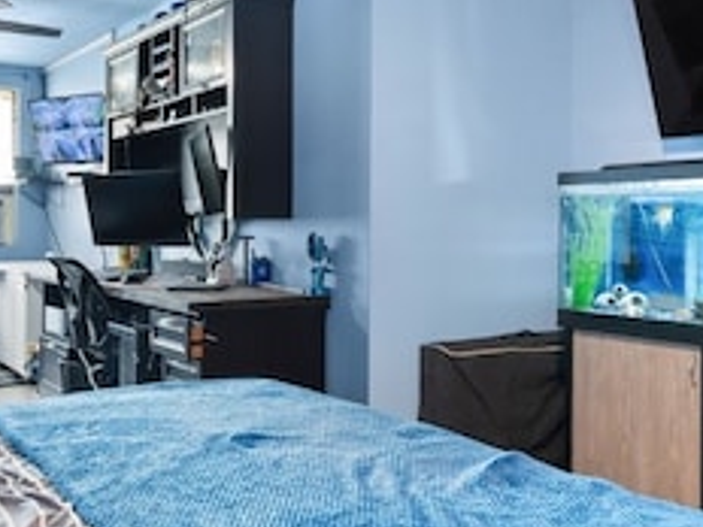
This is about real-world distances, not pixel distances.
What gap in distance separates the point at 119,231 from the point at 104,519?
11.8 ft

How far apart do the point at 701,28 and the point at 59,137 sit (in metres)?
5.15

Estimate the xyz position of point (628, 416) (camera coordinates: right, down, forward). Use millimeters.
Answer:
(1067, 587, 3345)

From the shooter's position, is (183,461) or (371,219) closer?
(183,461)

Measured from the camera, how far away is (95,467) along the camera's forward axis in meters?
1.62

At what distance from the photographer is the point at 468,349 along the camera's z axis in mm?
3657

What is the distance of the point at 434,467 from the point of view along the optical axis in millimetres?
1638

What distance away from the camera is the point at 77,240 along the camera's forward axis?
23.2ft

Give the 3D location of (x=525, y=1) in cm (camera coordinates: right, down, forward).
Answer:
(81, -123, 404)

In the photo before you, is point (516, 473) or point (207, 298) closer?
point (516, 473)

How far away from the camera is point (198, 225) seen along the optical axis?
4779mm

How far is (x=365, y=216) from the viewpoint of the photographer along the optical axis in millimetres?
3627

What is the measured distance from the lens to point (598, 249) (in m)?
3.55

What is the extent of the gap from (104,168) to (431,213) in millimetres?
2964

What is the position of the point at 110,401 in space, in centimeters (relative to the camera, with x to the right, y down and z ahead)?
(-60, 34, 217)

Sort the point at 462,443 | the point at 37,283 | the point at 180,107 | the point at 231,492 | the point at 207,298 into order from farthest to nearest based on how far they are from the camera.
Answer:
the point at 37,283 → the point at 180,107 → the point at 207,298 → the point at 462,443 → the point at 231,492

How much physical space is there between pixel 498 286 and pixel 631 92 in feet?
3.45

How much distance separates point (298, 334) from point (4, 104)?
16.6 ft

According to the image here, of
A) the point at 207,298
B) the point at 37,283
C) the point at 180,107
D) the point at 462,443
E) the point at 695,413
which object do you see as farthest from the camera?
the point at 37,283

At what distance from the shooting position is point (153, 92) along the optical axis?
486 centimetres

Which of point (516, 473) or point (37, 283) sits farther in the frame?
point (37, 283)

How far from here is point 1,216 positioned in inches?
297

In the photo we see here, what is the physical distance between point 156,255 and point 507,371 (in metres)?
2.57
